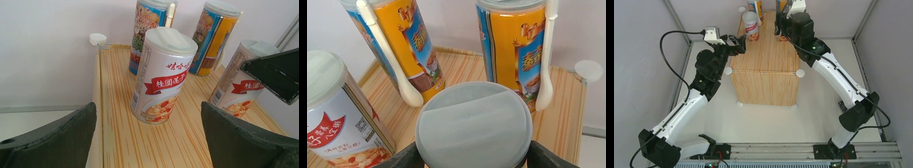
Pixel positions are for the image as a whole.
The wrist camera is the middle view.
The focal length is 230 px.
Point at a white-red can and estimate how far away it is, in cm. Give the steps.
Location: (473, 128)
Endpoints: (415, 140), (525, 161)
Apparent span = sqrt((525 - 415)^2 + (161 - 140)^2) = 112 px
Physical span: about 6.2 cm
Depth = focal length * physical span / apparent span = 230 * 6.2 / 112 = 12.7 cm
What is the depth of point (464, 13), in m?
0.433
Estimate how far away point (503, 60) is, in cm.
20.7
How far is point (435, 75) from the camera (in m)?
0.285
